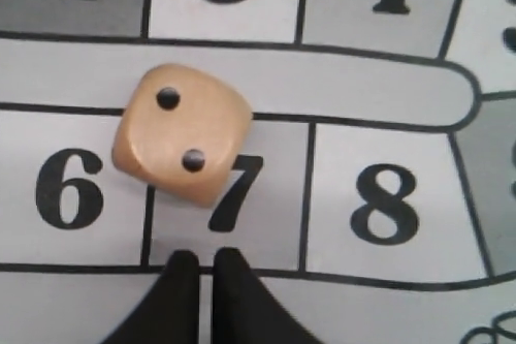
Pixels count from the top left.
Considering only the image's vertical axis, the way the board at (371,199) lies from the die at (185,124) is down.
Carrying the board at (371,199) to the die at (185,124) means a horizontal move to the left in the frame.
